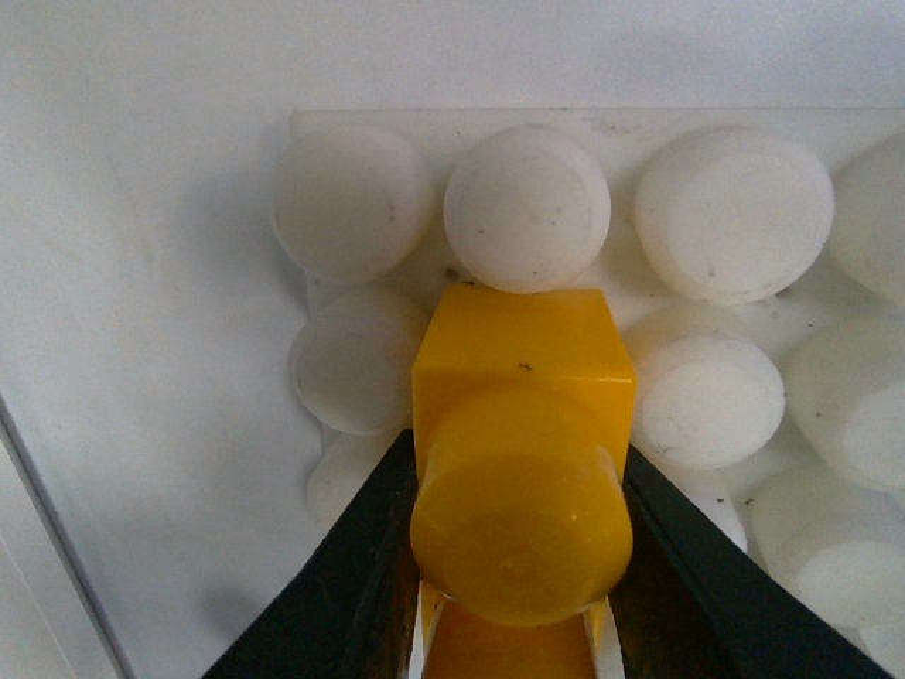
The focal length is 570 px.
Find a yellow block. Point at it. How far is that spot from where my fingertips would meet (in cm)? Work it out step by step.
Where the fingertips would meet: at (509, 450), depth ~ 10.2 cm
Yellow block: at (523, 378), depth ~ 7.4 cm
Forward = object depth - fingertip depth = 7.4 - 10.2 = -2.8 cm
Right of the fingertips ~ -0.1 cm
Down from the fingertips ~ -1.4 cm
Straight-line distance = sqrt(forward**2 + right**2 + down**2) = sqrt((-2.8)**2 + (-0.1)**2 + (-1.4)**2) = 3.1 cm
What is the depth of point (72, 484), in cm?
16.9
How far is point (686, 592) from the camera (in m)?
0.066
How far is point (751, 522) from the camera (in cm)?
11.7
